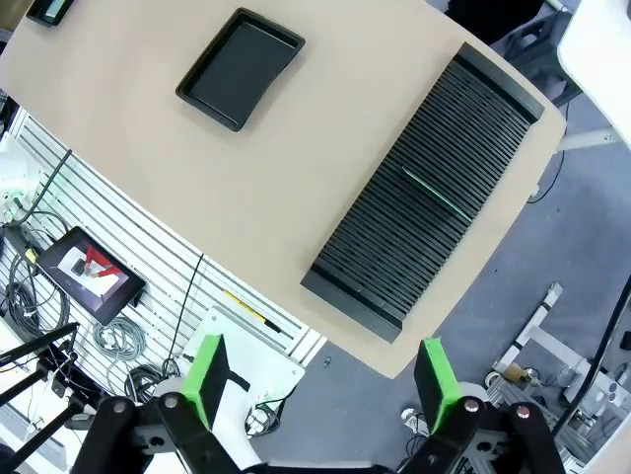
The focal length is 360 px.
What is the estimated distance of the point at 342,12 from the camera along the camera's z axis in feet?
1.70

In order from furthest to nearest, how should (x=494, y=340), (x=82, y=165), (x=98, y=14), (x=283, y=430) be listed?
(x=283, y=430), (x=494, y=340), (x=82, y=165), (x=98, y=14)

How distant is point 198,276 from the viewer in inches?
28.78

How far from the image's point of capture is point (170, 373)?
0.77 m

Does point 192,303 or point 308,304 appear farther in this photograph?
point 192,303

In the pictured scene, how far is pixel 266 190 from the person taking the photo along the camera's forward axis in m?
0.57

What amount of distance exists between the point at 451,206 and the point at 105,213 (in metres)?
0.73

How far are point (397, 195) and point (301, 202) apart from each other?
15.5cm

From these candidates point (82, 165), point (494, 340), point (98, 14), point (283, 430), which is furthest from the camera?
point (283, 430)

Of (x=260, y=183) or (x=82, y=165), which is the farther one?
(x=82, y=165)

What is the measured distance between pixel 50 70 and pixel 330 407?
1.67m

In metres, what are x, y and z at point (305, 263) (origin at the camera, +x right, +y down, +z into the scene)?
(-0.016, 0.027, 0.582)

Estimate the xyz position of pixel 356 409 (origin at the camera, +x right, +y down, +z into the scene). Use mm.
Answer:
(199, 774, 1559)

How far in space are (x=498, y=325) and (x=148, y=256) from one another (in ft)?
4.82

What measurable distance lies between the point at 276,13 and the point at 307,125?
22.3 centimetres

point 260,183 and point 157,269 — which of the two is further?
point 157,269

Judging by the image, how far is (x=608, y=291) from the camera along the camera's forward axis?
1.41m

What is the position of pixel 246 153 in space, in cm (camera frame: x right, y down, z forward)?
(-11.2, -15.4, 56.3)

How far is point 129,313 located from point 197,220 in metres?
0.35

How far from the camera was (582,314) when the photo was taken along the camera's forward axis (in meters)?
1.44

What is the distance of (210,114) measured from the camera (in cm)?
54.7

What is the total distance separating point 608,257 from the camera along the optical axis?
138.9 centimetres

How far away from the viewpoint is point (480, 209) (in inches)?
21.03
